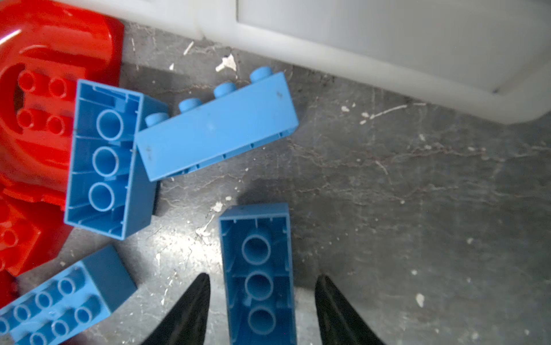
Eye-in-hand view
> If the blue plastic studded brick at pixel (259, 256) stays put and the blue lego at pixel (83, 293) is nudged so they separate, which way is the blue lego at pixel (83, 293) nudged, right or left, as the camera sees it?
left
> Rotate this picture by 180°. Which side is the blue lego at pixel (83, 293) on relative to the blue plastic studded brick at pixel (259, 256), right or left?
right
